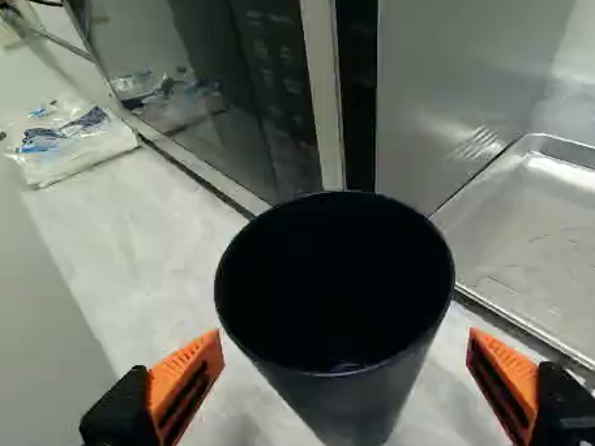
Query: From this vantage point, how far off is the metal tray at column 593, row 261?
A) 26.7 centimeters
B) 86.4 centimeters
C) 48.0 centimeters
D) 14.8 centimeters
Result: A) 26.7 centimeters
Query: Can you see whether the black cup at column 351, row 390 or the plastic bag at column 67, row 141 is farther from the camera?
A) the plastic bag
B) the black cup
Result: A) the plastic bag
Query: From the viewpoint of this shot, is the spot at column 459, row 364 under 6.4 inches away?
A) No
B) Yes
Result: A) No
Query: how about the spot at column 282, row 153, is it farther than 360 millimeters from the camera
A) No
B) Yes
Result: A) No
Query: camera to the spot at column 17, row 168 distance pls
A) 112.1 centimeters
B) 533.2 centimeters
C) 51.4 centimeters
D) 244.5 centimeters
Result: C) 51.4 centimeters
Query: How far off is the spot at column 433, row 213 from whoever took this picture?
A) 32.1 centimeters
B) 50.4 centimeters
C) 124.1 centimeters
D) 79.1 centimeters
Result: A) 32.1 centimeters
